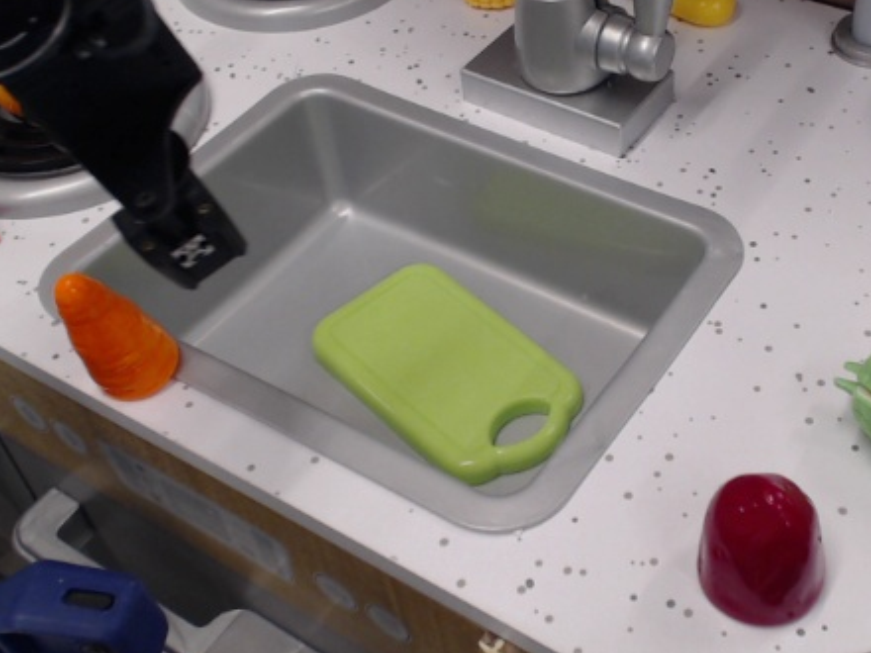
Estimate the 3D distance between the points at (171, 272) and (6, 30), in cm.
9.3
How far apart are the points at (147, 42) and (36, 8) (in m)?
0.03
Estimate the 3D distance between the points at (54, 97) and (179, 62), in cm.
3.7
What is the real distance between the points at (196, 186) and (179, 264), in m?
0.04
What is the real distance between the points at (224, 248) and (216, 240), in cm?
0.6
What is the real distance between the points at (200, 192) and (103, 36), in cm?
5.4
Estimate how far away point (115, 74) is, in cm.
35.0
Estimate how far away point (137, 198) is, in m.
0.35
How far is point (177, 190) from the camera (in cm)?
36.8
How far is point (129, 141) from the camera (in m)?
0.36
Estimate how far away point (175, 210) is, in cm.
36.6
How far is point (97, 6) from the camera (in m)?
0.33
